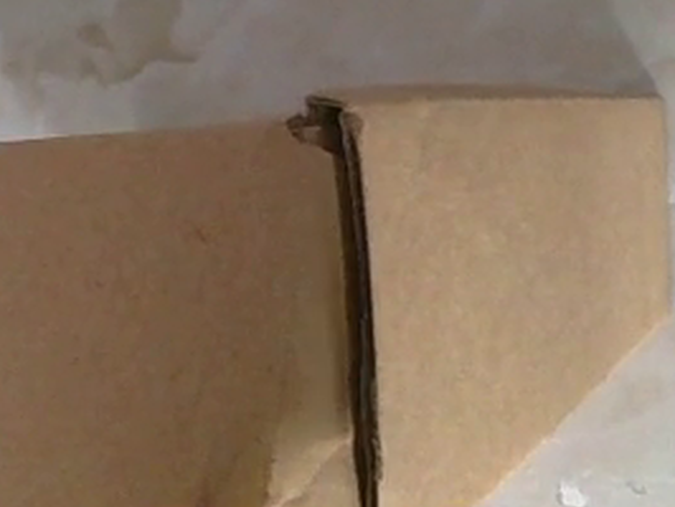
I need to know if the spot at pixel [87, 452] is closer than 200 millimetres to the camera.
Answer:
yes
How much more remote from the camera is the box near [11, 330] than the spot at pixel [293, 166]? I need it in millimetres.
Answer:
approximately 20 millimetres
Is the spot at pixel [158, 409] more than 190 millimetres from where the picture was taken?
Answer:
no
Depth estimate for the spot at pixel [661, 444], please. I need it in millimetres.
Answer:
approximately 237 millimetres
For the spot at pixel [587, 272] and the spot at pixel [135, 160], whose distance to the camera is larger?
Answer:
the spot at pixel [587, 272]
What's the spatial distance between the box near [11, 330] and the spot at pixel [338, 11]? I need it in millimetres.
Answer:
approximately 164 millimetres
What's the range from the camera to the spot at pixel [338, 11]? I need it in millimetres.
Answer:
approximately 261 millimetres
